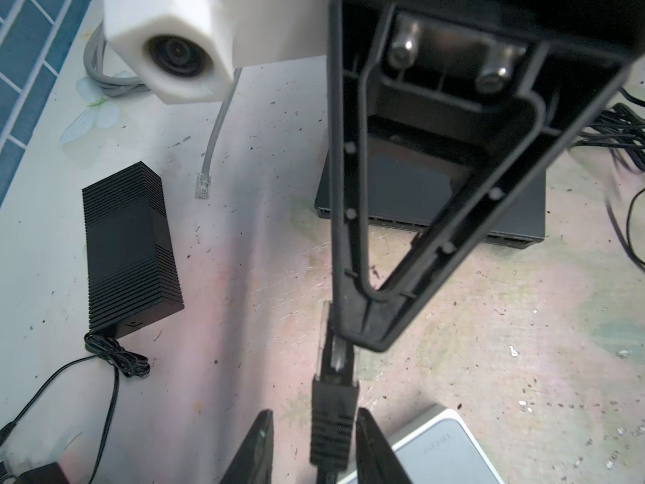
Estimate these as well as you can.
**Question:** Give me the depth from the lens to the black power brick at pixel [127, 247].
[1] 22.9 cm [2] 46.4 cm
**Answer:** 1

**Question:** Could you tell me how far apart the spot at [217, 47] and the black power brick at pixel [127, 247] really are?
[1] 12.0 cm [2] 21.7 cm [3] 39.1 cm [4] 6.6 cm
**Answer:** 2

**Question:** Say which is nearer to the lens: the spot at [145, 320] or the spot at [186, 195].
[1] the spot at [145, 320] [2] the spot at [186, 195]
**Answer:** 1

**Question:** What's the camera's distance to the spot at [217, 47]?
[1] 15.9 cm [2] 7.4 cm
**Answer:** 2

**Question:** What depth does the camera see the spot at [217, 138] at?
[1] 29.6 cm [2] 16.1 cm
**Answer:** 1

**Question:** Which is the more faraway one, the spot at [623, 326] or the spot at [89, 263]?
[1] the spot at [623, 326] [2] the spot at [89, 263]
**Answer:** 2

